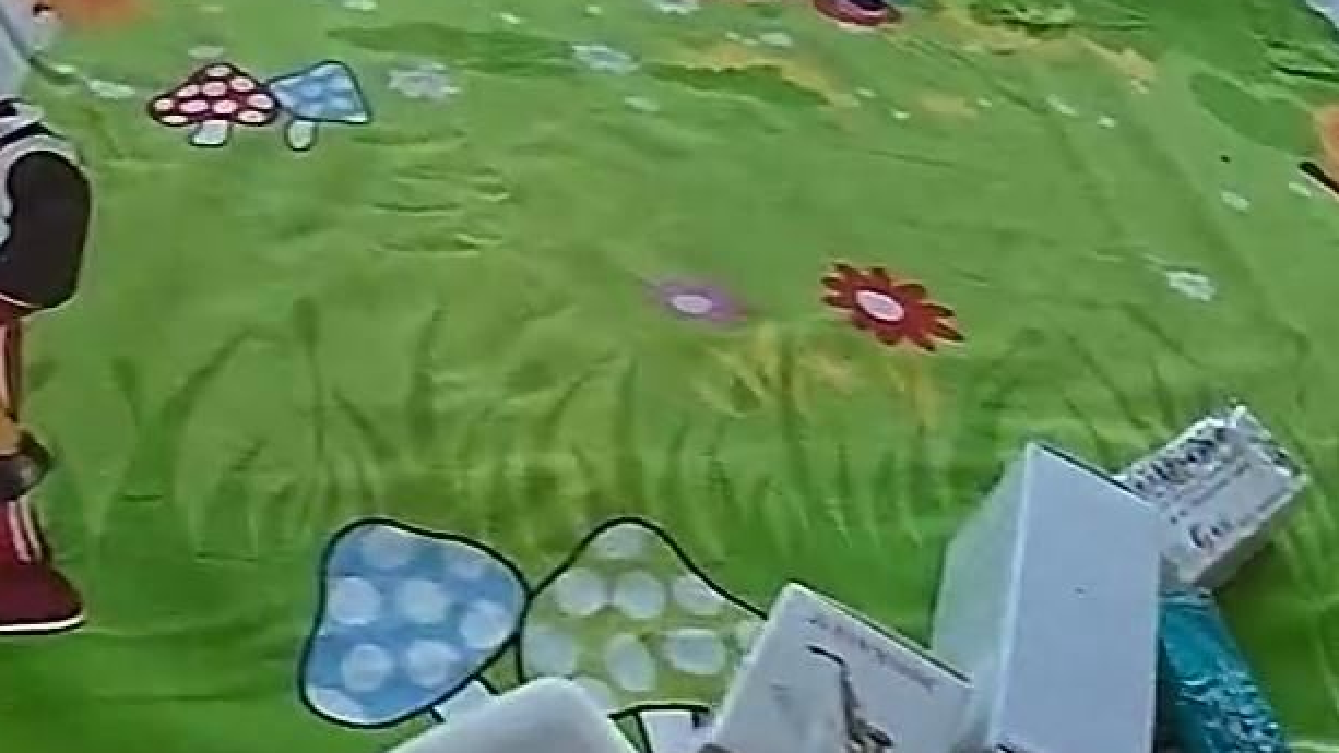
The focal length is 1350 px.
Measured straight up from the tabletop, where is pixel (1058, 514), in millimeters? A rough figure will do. 42mm
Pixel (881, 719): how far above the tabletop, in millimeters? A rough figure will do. 43mm
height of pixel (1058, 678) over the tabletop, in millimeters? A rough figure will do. 42mm
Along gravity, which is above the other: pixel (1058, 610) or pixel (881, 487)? Pixel (1058, 610)
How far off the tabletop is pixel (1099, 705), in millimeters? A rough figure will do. 42mm
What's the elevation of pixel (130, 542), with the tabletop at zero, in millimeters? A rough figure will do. 0mm
